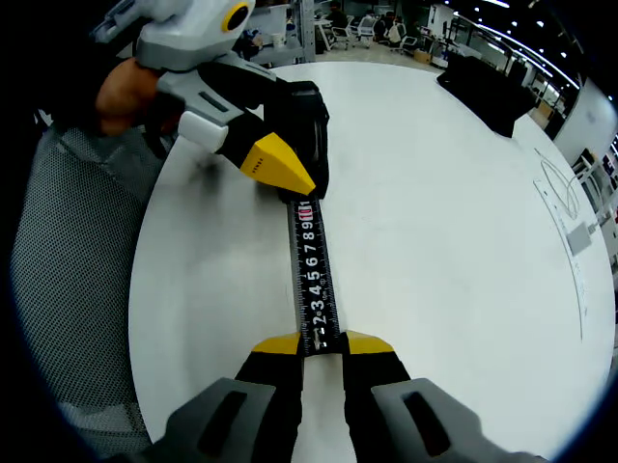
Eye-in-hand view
Grasp planning: width of the black tape measure? Use centimetres.
About 2.4 cm
Camera distance of the black tape measure? Use centimetres.
About 12.1 cm
